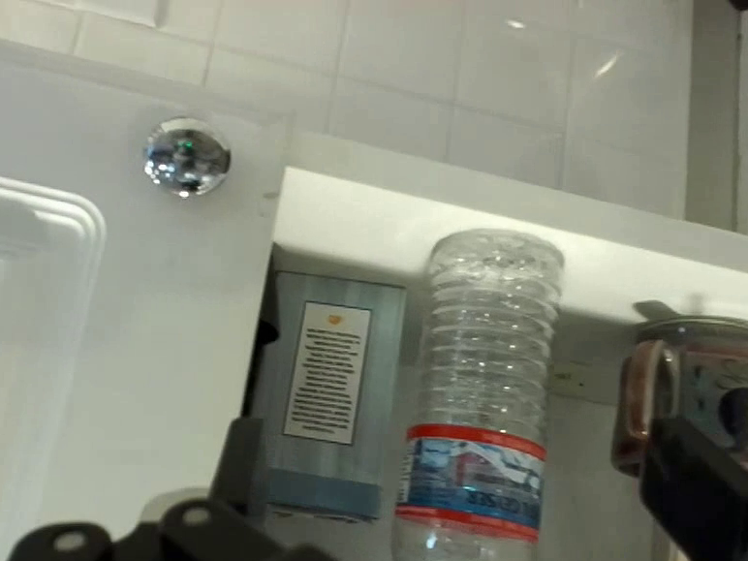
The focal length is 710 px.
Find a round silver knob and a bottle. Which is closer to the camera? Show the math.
Round silver knob: at (186, 148), depth ≈ 25.6 cm
Bottle: at (470, 483), depth ≈ 29.1 cm
Compare the depths: 25.6 < 29.1
Closer: round silver knob
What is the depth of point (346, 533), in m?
0.53
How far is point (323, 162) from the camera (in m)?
0.30
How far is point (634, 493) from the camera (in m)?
0.57
